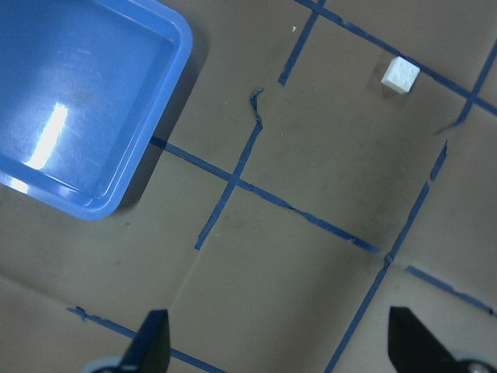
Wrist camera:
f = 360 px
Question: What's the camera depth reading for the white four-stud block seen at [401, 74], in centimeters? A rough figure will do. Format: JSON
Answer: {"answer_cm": 44}

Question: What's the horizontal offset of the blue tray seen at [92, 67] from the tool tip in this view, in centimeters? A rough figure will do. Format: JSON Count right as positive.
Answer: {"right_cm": -20}

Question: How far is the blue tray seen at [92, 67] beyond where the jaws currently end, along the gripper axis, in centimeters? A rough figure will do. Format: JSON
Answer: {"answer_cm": 29}

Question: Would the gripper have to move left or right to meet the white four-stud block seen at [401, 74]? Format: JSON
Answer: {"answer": "right"}

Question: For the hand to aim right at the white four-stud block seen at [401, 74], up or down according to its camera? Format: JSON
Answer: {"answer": "up"}

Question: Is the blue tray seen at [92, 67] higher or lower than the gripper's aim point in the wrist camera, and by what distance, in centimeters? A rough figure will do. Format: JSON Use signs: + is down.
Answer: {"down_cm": -17}

